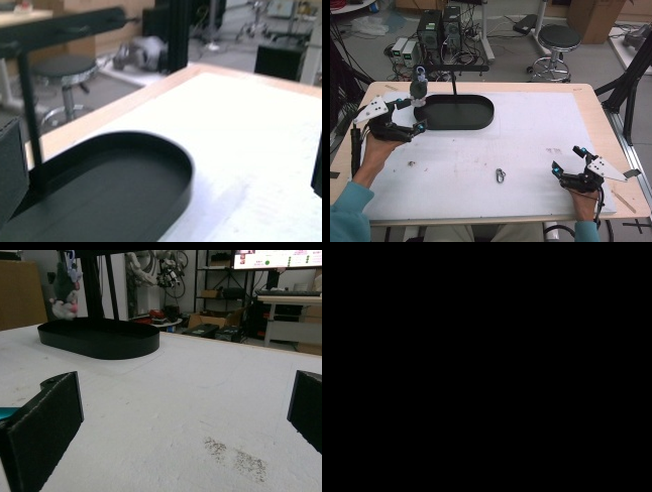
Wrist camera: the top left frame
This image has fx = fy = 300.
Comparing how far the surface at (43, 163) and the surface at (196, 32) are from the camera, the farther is the surface at (196, 32).
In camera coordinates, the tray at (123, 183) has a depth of 36.1 cm.
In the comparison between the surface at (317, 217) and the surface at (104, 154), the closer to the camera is the surface at (317, 217).
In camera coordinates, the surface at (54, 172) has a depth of 35.5 cm.
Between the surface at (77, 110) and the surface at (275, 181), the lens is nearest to the surface at (275, 181).
